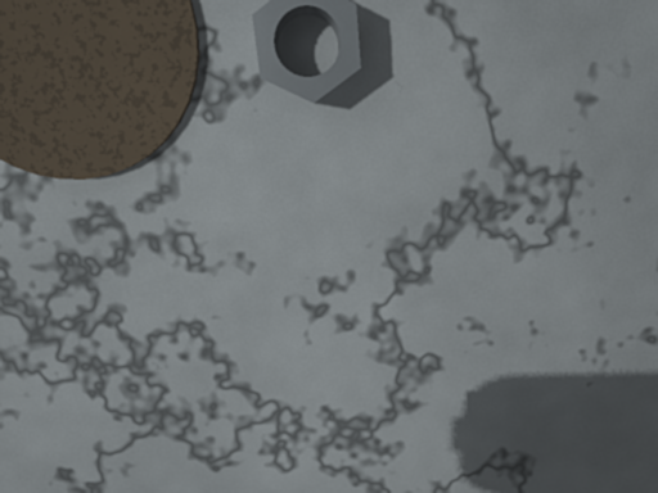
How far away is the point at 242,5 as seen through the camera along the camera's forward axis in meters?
0.17

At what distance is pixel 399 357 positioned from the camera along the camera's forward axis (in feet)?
0.68

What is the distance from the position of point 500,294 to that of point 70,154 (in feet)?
0.56

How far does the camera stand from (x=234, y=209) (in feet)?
0.61

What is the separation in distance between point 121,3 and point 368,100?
8.7 cm

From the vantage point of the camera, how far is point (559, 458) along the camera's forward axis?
0.729ft

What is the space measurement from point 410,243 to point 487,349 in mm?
57

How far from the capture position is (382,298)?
19.8 centimetres

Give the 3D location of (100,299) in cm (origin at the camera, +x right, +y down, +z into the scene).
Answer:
(-8.9, 2.1, 19.5)

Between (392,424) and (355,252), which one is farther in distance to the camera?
(392,424)

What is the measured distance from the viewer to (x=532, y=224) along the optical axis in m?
0.19

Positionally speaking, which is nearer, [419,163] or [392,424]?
[419,163]

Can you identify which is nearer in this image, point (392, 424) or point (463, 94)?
point (463, 94)

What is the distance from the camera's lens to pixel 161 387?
0.21 m

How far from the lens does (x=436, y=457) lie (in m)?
0.22

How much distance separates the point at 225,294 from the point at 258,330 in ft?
0.07

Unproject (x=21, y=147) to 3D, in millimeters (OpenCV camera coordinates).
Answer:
(-107, -35, 174)
